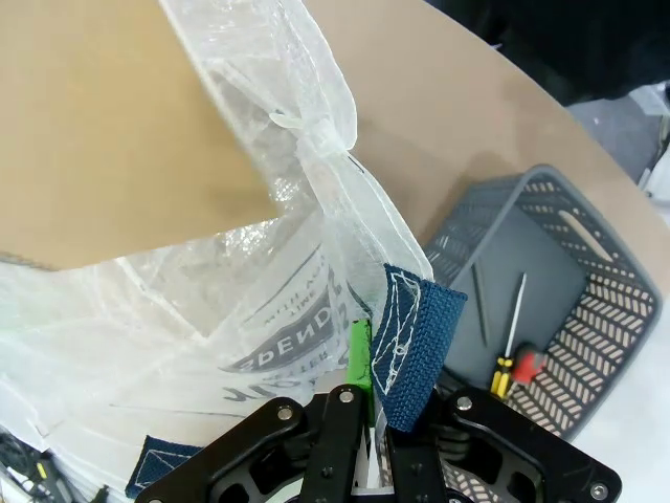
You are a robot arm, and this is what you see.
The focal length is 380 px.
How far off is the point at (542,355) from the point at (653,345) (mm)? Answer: Around 216mm.
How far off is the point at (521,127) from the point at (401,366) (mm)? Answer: Around 360mm.
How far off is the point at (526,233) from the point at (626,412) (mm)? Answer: Around 333mm.
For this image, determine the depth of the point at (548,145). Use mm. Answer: Around 356mm.
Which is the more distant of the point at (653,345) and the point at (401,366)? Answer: The point at (653,345).
